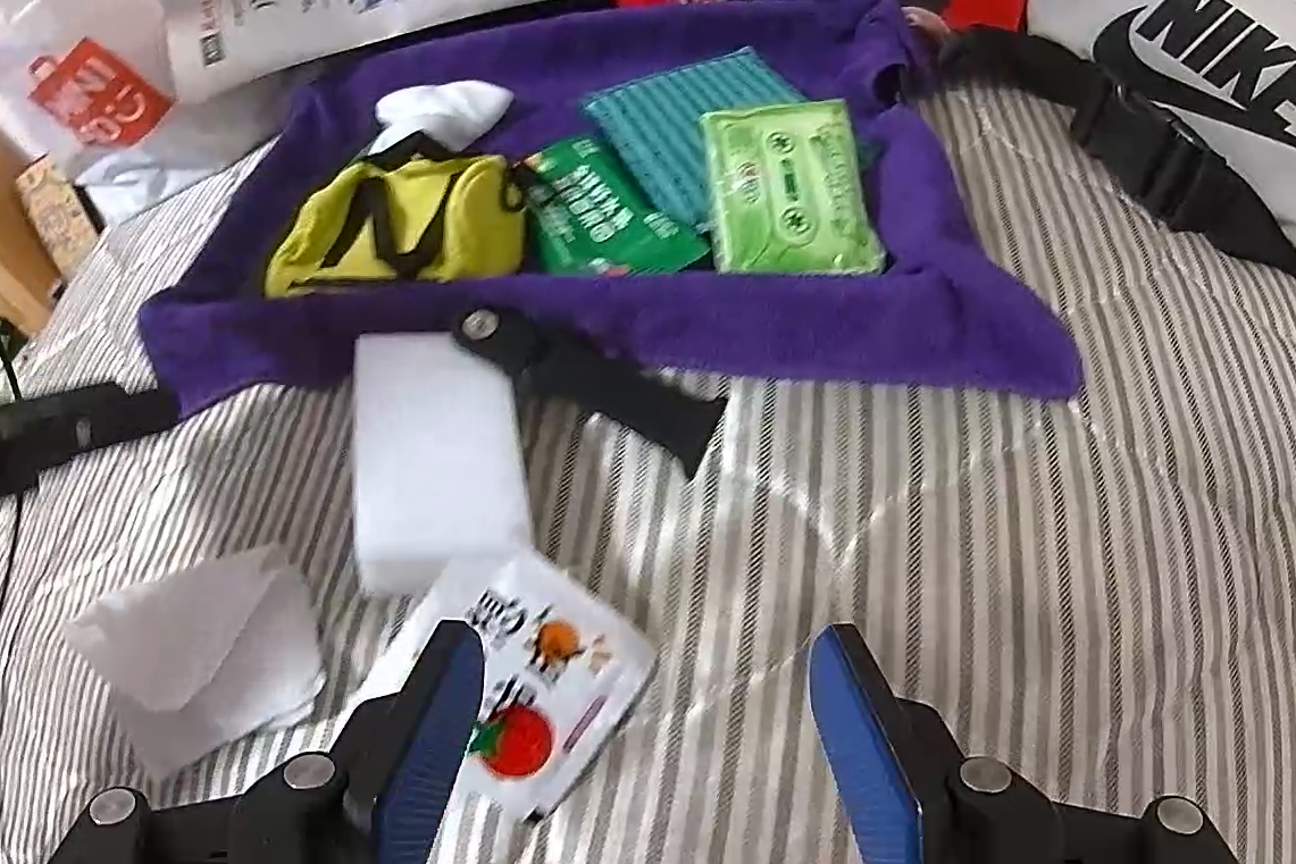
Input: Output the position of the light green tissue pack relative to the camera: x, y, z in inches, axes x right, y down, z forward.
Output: (1.9, -3.6, 8.6)
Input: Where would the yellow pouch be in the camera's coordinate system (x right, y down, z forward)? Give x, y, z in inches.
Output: (-4.0, -3.6, 10.3)
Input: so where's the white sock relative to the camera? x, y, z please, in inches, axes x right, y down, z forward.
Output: (-3.8, -6.9, 12.2)
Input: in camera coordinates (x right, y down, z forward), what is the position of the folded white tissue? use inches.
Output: (-6.6, 3.1, 8.6)
